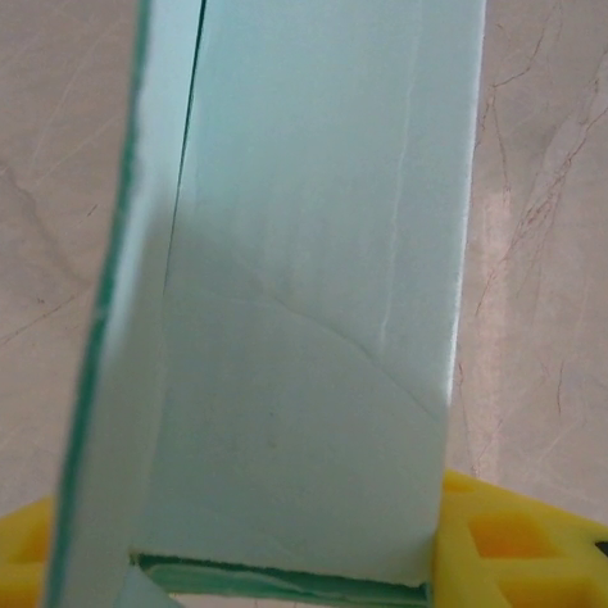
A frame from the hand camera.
The TCP must translate sideways to align with the box near (312, 249), by 0.4 centimetres right.
The box near (312, 249) lies at roughly 6.8 centimetres from the camera.
